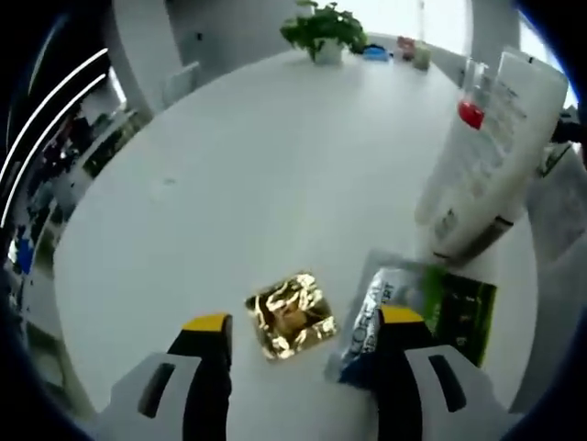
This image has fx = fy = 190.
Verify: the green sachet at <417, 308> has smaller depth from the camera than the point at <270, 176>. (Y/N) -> Y
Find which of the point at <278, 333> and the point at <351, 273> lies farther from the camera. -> The point at <351, 273>
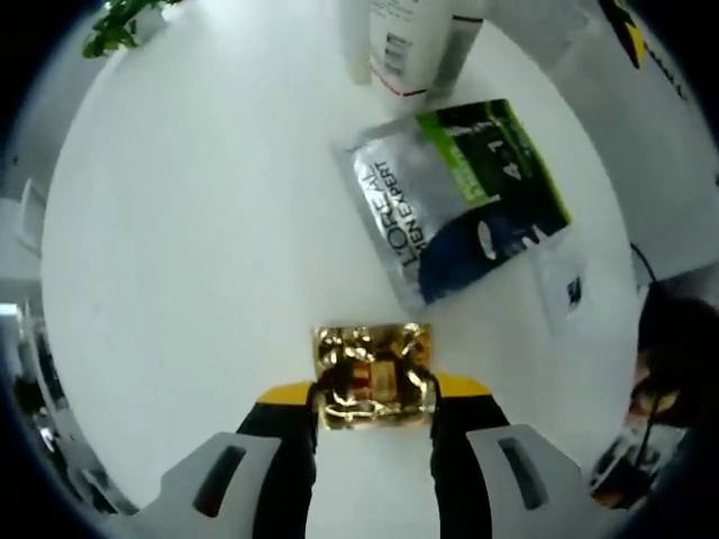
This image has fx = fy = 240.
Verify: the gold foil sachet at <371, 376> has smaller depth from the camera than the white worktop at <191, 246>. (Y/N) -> Y
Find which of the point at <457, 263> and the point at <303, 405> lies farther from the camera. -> The point at <457, 263>
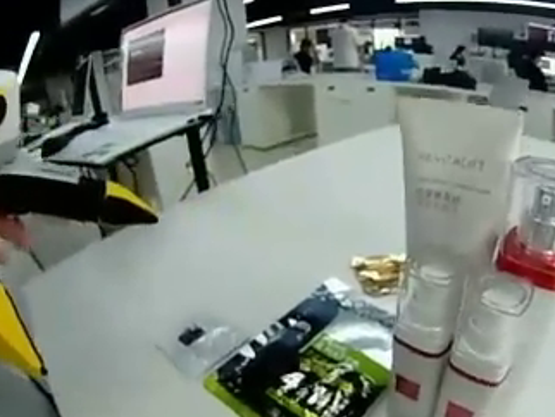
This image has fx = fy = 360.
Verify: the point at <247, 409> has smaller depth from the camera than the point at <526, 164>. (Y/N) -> N
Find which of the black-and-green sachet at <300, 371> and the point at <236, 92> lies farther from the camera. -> The point at <236, 92>
